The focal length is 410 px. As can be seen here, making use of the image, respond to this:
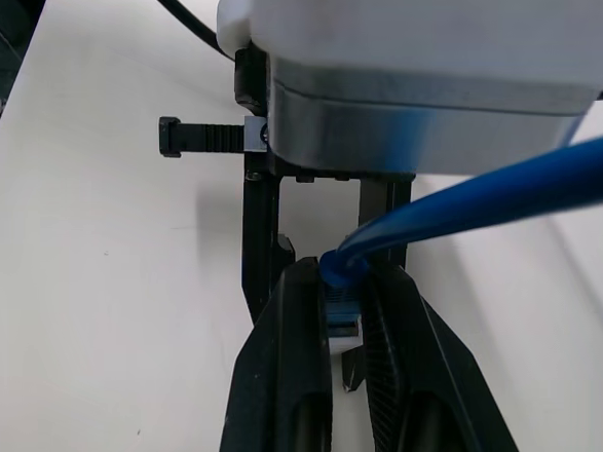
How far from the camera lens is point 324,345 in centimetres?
6.5

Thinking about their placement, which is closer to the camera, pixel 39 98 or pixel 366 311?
pixel 366 311

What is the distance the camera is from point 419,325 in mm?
69

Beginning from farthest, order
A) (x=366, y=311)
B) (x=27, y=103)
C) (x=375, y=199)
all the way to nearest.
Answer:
(x=27, y=103) → (x=375, y=199) → (x=366, y=311)

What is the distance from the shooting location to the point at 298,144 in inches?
2.77

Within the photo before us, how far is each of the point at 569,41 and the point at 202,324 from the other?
0.133 meters

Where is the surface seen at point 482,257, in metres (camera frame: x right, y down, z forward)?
(0.081, 0.014, 0.183)

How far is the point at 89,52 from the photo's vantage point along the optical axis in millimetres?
213

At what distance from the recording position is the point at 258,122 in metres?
0.107

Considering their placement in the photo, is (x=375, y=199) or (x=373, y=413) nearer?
(x=373, y=413)

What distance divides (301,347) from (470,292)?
0.427 feet

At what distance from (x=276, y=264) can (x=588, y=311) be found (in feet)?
0.489

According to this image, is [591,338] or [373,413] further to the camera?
[591,338]

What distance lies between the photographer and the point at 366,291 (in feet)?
0.268

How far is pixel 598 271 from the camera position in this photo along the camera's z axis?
189 mm

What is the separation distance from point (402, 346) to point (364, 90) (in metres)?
0.040

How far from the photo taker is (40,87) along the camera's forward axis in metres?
0.197

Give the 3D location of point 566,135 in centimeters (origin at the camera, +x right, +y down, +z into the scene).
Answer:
(4.5, -1.5, 6.9)

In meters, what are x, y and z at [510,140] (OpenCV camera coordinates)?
(0.035, -0.014, 0.068)

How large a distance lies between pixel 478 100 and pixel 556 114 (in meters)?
0.015

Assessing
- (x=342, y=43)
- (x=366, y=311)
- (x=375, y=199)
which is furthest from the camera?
(x=375, y=199)

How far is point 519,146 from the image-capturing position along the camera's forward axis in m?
0.069

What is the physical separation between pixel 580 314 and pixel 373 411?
14.9 centimetres
